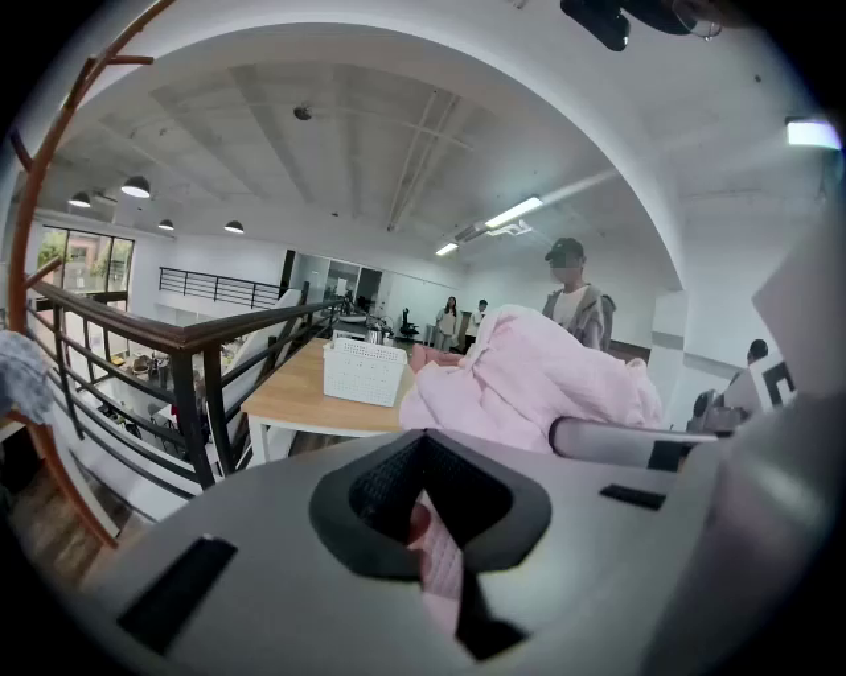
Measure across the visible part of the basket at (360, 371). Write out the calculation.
True size ≈ 31.6 cm
Edge pixels: (324, 364), (400, 379)
Apparent size = √((400 - 324)² + (379 - 364)²) = 77 px
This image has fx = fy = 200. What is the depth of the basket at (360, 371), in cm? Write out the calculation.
Depth = focal length · true size / apparent size = 200 · 31.6 / 77 = 82.1 cm
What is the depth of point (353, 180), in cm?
361.4
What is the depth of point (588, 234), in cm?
269.7
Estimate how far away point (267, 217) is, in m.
4.778
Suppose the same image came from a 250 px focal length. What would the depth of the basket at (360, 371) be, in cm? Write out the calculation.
Depth = focal length · true size / apparent size = 250 · 31.6 / 77 = 102.6 cm
